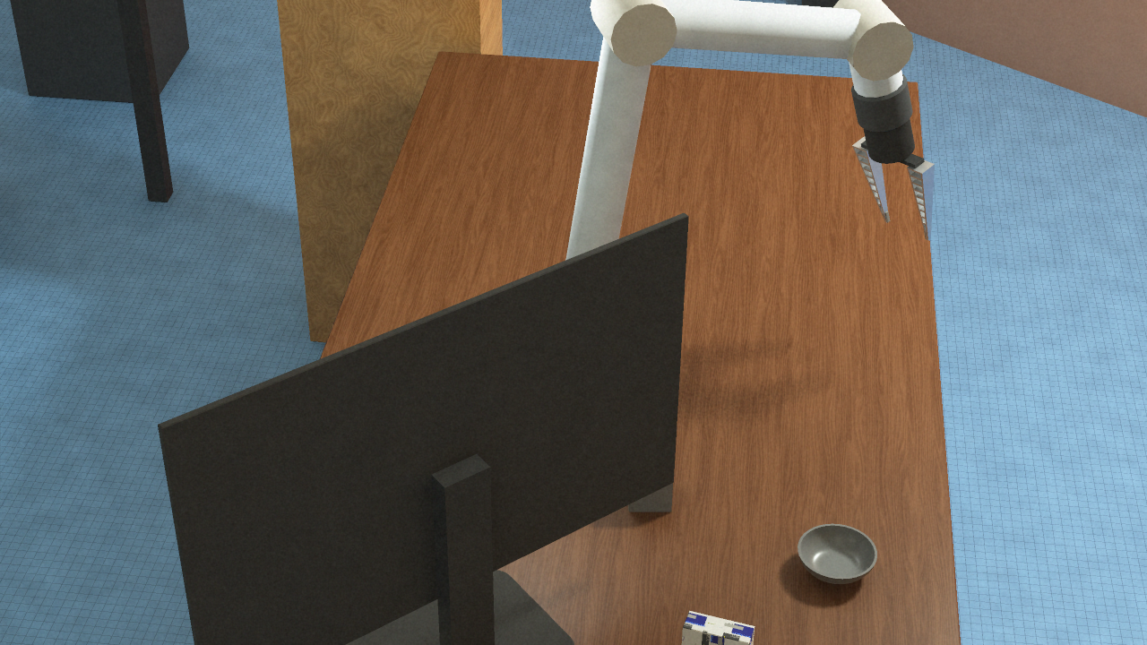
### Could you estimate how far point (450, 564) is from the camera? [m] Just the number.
1.84

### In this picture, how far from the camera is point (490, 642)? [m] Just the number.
1.95

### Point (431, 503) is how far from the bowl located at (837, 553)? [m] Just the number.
0.55

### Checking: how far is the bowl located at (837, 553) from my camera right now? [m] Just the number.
2.10

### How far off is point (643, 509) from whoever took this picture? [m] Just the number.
2.16

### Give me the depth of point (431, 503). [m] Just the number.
1.81

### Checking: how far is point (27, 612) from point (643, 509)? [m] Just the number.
1.32

